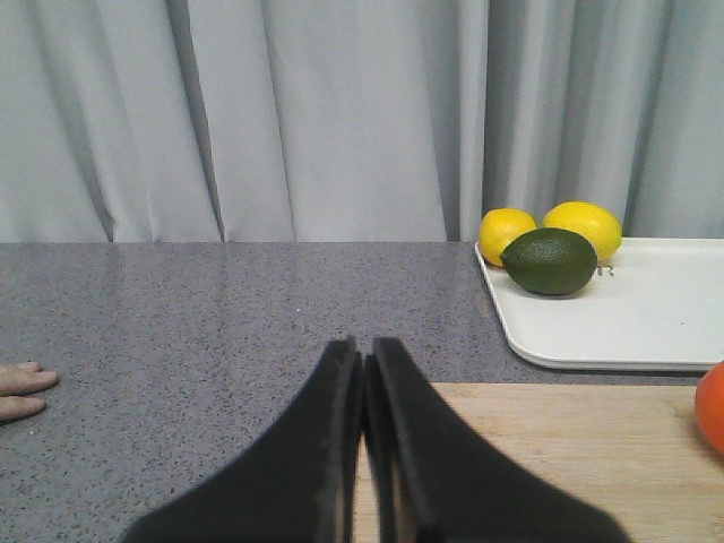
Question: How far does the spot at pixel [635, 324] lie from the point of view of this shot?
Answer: ~19.3 in.

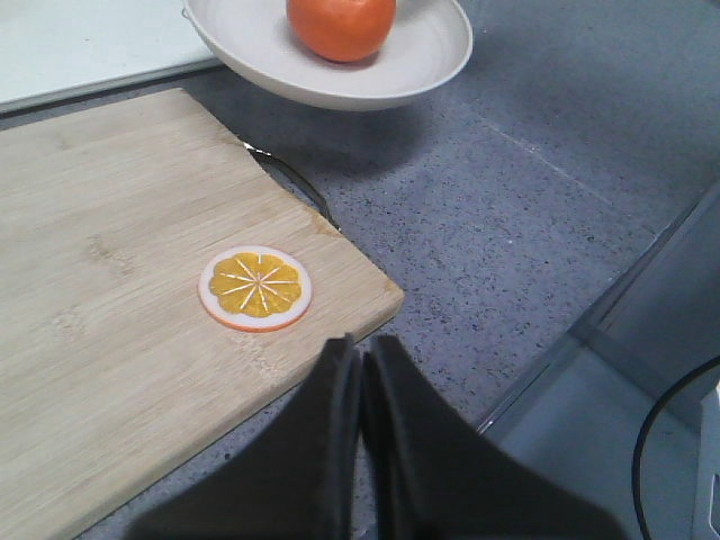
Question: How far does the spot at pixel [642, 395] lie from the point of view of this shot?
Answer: ~54.6 in.

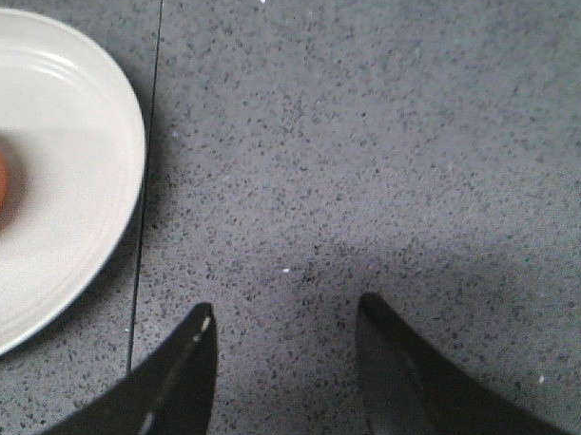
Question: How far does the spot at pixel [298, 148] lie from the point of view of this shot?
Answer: ~10.3 in.

